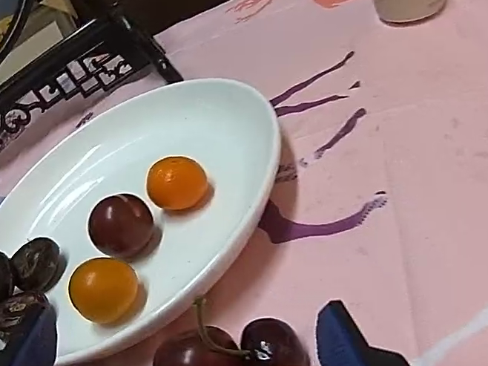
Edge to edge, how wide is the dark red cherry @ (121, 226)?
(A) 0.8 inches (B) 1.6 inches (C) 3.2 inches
B
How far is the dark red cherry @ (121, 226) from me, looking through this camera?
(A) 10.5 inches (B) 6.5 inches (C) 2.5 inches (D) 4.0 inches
A
